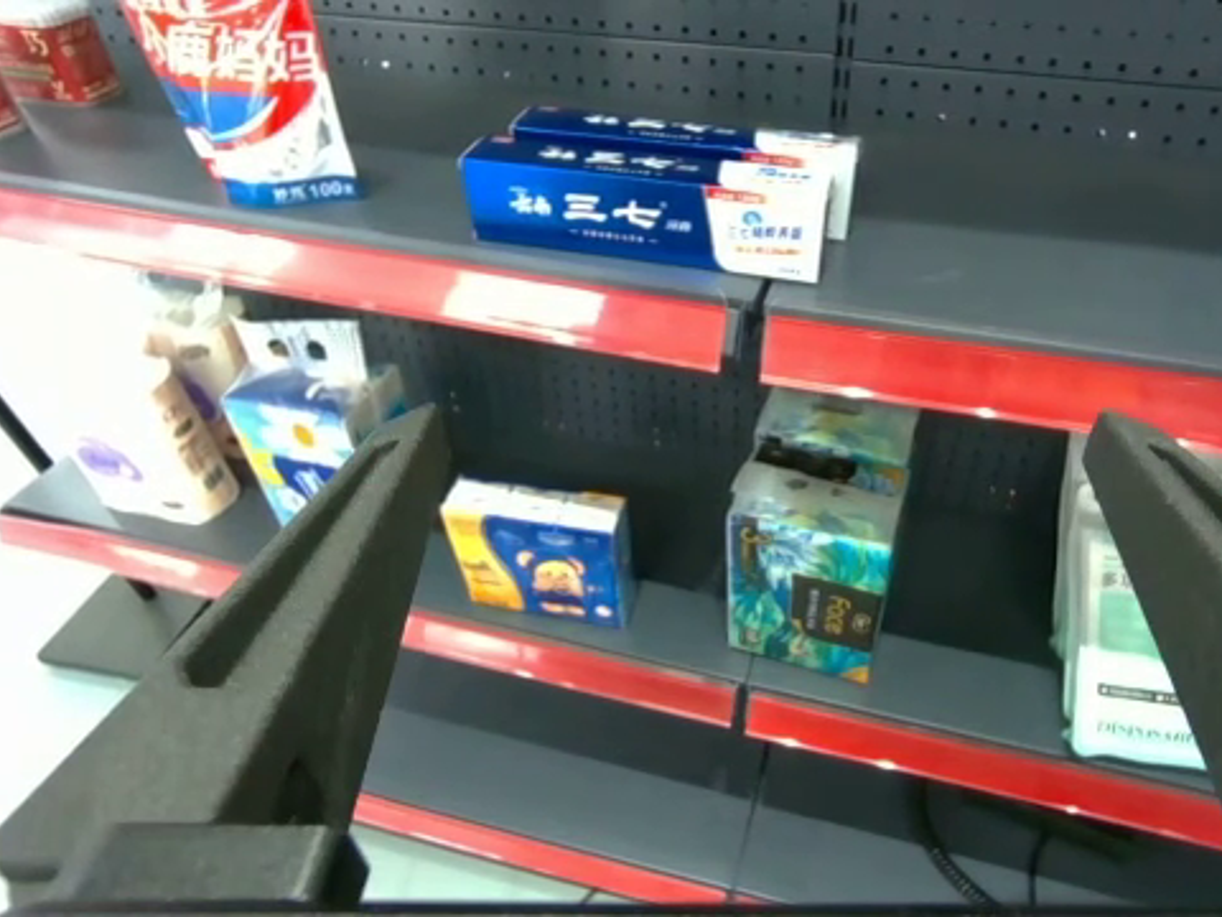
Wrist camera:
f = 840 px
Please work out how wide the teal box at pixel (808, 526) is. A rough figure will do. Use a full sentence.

The real width of the teal box at pixel (808, 526) is roughly 13 cm.

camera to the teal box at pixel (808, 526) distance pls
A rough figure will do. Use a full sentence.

From where the picture was taken, the teal box at pixel (808, 526) is about 65 cm away.

